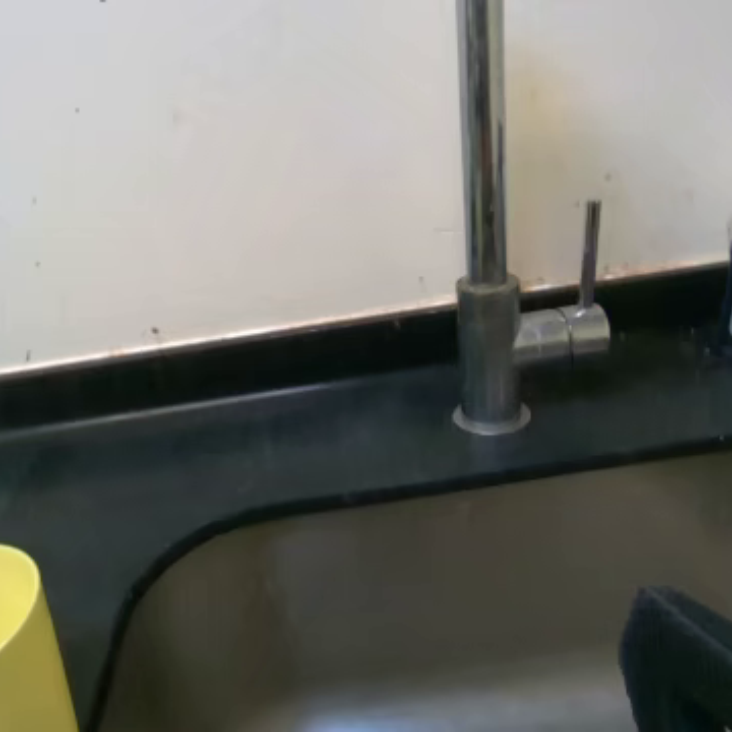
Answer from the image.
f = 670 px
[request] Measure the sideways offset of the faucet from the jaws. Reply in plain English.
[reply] Around 117 millimeters right.
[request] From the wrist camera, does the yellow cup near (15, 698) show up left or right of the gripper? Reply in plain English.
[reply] My answer: left.
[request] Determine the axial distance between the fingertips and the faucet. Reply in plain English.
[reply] About 298 millimeters along the axis.
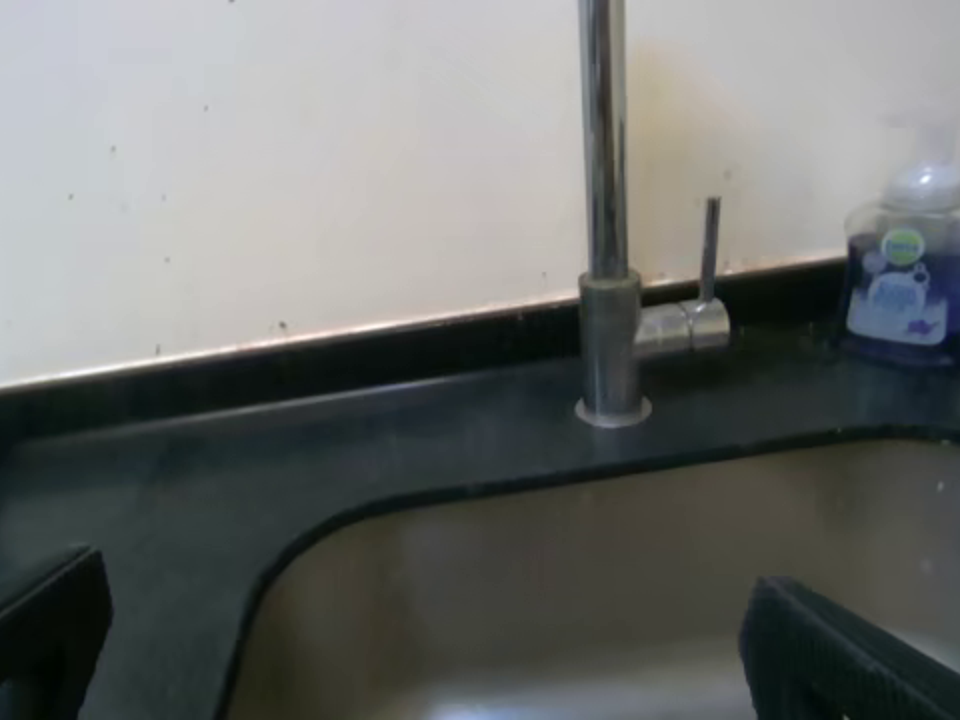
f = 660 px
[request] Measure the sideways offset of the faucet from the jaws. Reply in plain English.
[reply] Around 118 millimeters right.
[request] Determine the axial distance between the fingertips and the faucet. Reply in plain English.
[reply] About 298 millimeters along the axis.
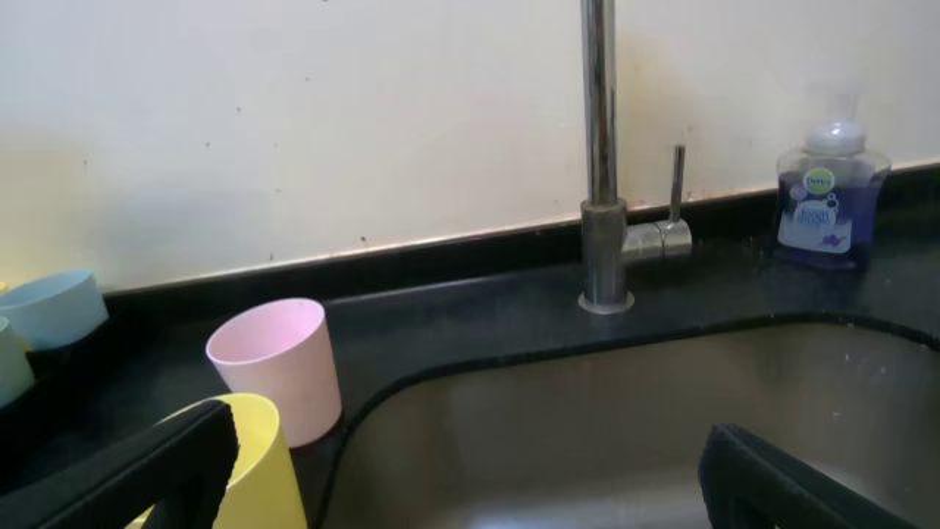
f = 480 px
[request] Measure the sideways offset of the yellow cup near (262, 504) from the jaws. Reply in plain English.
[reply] Around 91 millimeters left.
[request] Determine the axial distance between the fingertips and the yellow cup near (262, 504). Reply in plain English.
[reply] About 64 millimeters along the axis.
